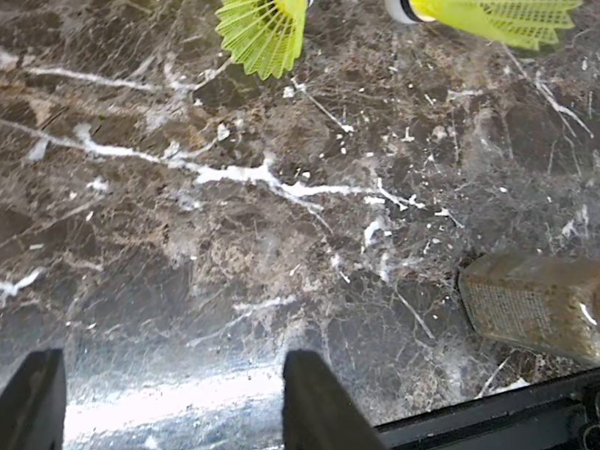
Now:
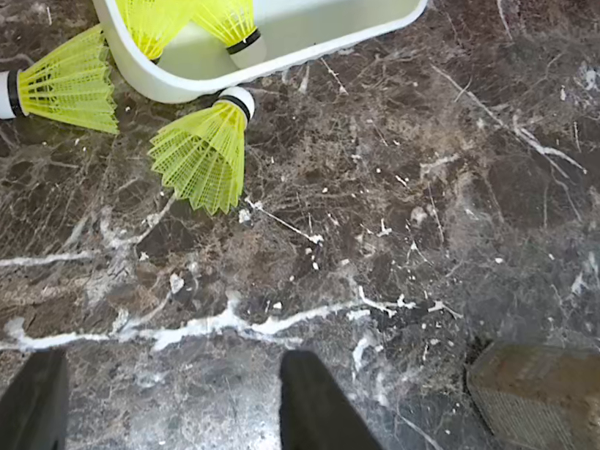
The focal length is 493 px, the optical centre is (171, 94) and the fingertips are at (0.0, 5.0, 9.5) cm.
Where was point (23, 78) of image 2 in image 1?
out of view
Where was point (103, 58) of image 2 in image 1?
out of view
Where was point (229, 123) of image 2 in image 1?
out of view
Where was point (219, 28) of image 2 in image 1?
out of view
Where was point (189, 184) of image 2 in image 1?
[245, 52]
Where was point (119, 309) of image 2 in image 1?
[171, 140]
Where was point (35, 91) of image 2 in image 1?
out of view
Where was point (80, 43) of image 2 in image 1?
out of view
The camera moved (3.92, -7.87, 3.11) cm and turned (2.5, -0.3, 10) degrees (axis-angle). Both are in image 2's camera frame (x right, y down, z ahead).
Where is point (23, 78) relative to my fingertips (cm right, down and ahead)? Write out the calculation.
Same point in image 1: out of view, so can't triangulate
Depth by eye ≈ 29.0 cm
Right of the camera = (x − centre x) × depth / focal length = (23 − 171) × 29.0 / 493 = -8.7 cm
Down from the camera = (y − centre y) × depth / focal length = (78 − 94) × 29.0 / 493 = -0.9 cm
From the fingertips = (right, down, depth) − fingertips = (-8.7, -0.9, 29.0) − (0.0, 5.0, 9.5) = (-8.7, -5.9, 19.5) cm
If I closed now, would that point be between the fingertips? no
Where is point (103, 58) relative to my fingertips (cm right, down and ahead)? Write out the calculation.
Same point in image 1: out of view, so can't triangulate
Depth by eye ≈ 28.4 cm
Right of the camera ≈ -3.9 cm
Down from the camera ≈ -1.9 cm
From the fingertips = (right, down, depth) − fingertips = (-3.9, -1.9, 28.4) − (0.0, 5.0, 9.5) = (-3.9, -6.9, 18.9) cm
If I closed now, would that point be between the fingertips? no
